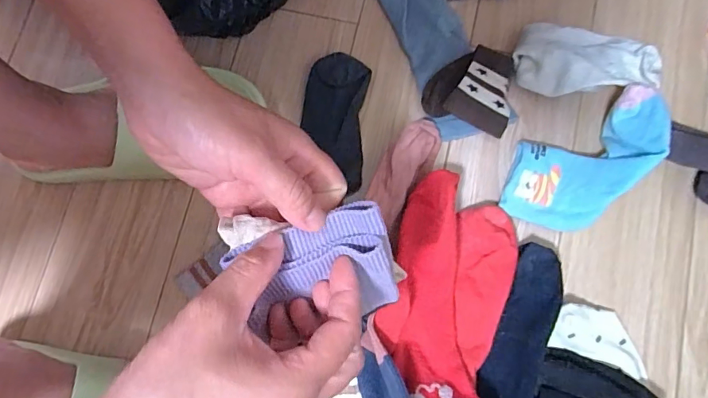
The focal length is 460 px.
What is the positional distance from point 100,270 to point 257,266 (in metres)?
0.299

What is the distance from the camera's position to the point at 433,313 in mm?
412

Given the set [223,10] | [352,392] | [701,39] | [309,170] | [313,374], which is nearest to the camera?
[313,374]

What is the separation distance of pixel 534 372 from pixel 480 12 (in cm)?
36.6

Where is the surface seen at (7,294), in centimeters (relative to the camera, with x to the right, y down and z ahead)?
(-34.6, 9.6, 45.5)

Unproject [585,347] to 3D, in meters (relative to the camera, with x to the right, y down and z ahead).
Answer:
(0.211, 0.135, 0.416)

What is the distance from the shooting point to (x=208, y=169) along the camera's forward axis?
24.0 centimetres

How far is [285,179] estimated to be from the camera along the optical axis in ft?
0.808

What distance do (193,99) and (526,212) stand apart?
13.14 inches

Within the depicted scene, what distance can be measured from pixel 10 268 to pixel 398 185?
40.0cm

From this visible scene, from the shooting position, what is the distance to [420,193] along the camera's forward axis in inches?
16.70

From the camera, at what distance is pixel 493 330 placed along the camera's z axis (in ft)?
1.369

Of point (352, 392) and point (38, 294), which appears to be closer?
point (352, 392)

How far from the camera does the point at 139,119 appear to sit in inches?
9.71

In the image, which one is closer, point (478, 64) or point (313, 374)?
point (313, 374)

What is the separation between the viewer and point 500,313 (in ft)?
1.379

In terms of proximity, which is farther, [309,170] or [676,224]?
[676,224]

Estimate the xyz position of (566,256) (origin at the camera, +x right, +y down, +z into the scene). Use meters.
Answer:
(0.208, 0.057, 0.448)

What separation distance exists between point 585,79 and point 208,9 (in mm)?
339

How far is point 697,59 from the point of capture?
1.578 feet

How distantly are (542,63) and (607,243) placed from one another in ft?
0.621

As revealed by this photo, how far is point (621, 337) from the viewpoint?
422mm

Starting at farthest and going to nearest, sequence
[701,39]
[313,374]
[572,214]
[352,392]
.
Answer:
[701,39] → [572,214] → [352,392] → [313,374]
